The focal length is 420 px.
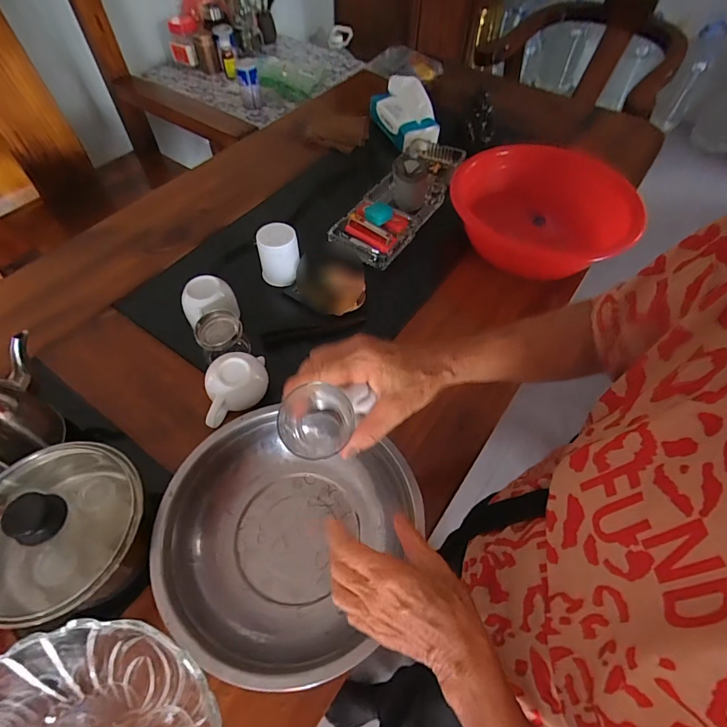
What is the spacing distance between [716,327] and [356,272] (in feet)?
1.63

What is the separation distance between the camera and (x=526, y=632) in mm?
319

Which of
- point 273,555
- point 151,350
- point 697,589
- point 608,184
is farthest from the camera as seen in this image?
point 608,184

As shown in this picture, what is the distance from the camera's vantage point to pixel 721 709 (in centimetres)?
18.4

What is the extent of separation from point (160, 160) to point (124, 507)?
131.8 cm

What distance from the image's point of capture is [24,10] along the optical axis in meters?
1.03

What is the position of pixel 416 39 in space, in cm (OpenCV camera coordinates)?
(26.7, -163.2, 211.2)

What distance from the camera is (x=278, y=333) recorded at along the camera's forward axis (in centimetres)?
62.2

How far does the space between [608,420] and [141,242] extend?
749 mm

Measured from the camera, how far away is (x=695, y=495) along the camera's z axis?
0.702ft

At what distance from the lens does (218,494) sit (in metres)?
0.47

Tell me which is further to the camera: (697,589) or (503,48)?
(503,48)

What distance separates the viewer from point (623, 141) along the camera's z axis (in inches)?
37.09

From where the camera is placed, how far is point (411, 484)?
44.1cm

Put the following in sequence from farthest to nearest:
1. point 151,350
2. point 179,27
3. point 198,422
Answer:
point 179,27 > point 151,350 > point 198,422

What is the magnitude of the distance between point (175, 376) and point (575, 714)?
0.54 m

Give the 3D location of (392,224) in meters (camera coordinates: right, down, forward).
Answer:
(0.051, -0.241, 0.727)

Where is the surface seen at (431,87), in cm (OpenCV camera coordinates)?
(17.8, -72.2, 109.9)

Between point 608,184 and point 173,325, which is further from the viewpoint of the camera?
point 608,184

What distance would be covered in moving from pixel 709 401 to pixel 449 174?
73.3cm

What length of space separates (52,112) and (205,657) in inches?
55.86

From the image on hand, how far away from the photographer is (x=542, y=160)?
770 millimetres
